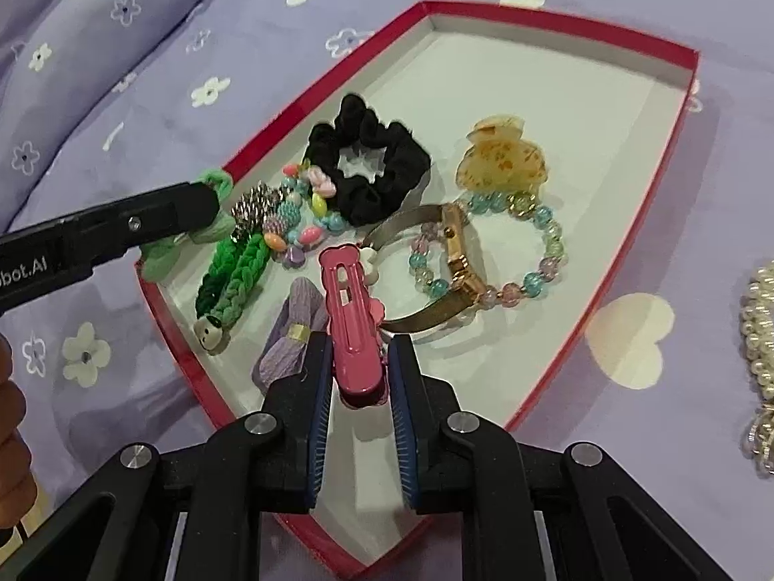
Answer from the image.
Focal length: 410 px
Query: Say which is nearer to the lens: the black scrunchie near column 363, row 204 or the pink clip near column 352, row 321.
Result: Depth-wise, of the black scrunchie near column 363, row 204 and the pink clip near column 352, row 321, the nearer is the pink clip.
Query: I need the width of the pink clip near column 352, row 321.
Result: The real-world width of the pink clip near column 352, row 321 is close to 1.5 cm.
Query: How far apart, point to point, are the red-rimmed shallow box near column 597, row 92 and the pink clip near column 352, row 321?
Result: Measured point to point, the red-rimmed shallow box near column 597, row 92 and the pink clip near column 352, row 321 are 19.2 cm apart.
